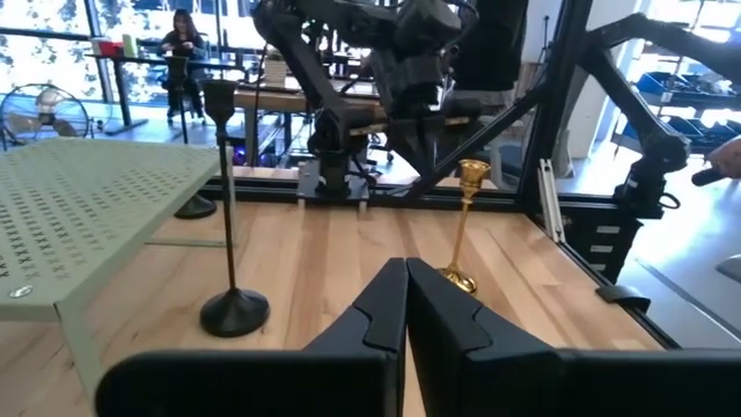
To be in line with the black holder at <235, 312>, the fingertips should slide 15.4 centimetres to the left.
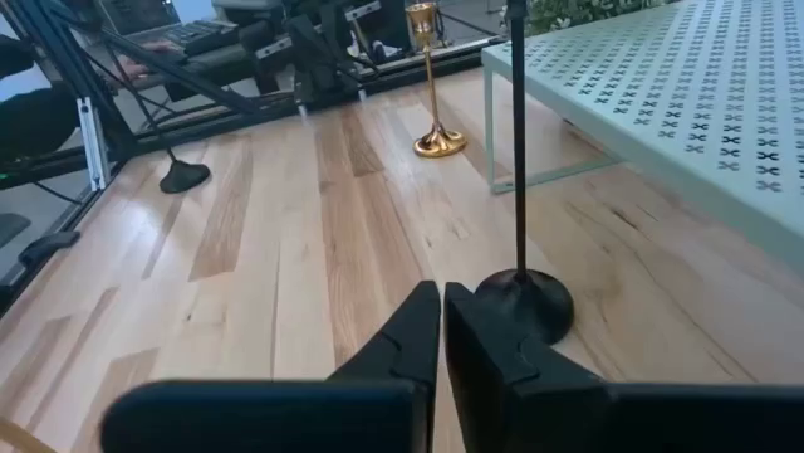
To be in line with the black holder at <525, 295>, the fingertips should slide 6.9 centimetres to the right.
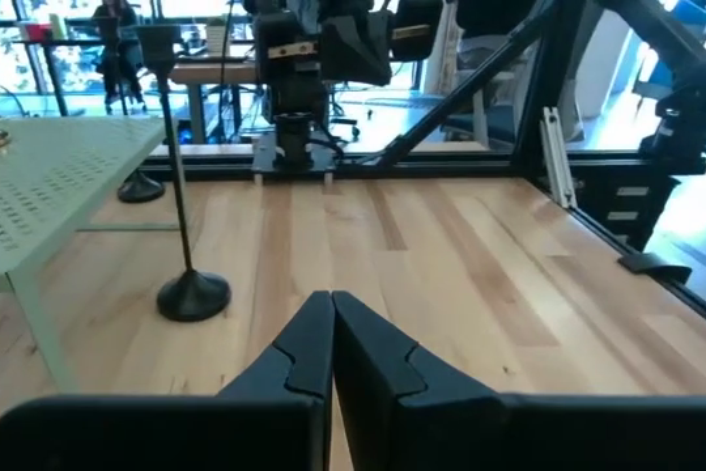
To be in line with the black holder at <194, 296>, the fingertips should slide 10.5 centimetres to the left.
